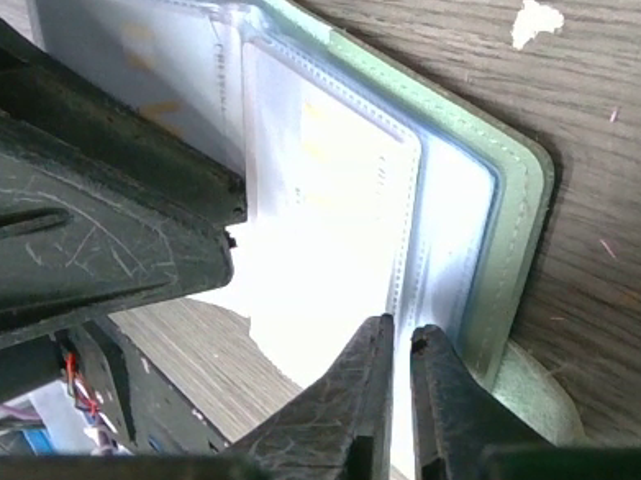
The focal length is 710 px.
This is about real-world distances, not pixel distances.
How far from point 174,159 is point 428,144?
0.078 metres

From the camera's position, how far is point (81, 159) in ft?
0.504

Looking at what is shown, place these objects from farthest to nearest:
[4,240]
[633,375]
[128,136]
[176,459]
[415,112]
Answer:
[128,136] > [4,240] > [415,112] > [633,375] > [176,459]

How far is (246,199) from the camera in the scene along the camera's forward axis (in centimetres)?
19.0

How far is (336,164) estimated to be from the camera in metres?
0.153

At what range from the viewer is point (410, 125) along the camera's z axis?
13.1 cm

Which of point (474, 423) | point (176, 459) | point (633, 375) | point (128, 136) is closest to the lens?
point (176, 459)

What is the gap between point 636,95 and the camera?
3.77 inches

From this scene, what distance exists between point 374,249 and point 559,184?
0.049 meters

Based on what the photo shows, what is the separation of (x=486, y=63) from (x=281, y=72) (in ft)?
0.182

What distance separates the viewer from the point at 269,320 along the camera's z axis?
0.681 ft

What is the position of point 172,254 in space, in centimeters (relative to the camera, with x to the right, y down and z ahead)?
(-3.1, 0.3, 16.1)

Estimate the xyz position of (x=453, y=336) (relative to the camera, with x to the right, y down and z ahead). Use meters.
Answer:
(0.027, 0.020, 0.141)

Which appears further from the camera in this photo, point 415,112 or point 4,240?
point 4,240

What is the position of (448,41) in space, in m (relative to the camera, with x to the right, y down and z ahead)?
(0.023, -0.035, 0.123)

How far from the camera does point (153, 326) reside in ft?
1.119

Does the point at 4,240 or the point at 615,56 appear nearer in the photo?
the point at 615,56

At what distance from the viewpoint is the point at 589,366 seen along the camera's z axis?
0.120 meters

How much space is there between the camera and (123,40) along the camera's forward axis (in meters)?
0.198

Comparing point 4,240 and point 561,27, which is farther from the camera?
point 4,240

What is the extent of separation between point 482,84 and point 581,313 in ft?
0.142

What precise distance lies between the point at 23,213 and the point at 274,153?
5.5 cm
